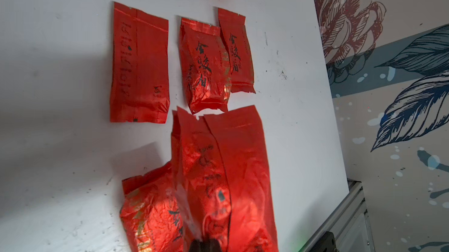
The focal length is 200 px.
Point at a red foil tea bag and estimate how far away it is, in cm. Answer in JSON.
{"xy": [138, 96], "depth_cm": 18.9}
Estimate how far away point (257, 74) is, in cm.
32.2
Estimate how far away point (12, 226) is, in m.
0.141
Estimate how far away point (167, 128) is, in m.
0.219
